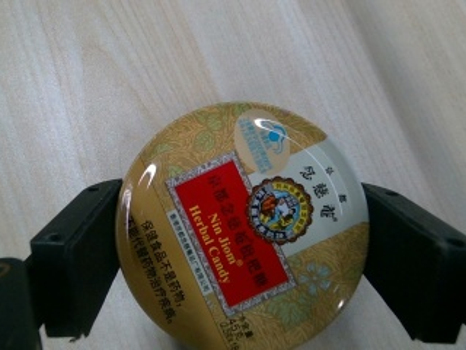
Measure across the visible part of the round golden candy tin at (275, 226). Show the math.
Real size ≈ 5.9 cm
Endpoints: (117, 226), (367, 226)
Size in the image = 367 - 117 = 250 px
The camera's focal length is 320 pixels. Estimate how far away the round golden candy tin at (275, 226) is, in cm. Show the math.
Depth = focal length * real size / size in the image = 320 * 5.9 / 250 = 7.6 cm
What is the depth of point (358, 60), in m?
0.113
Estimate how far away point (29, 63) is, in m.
0.117
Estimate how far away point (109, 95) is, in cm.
11.5
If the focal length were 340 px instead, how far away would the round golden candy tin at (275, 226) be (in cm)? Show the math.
Depth = focal length * real size / size in the image = 340 * 5.9 / 250 = 8.0 cm
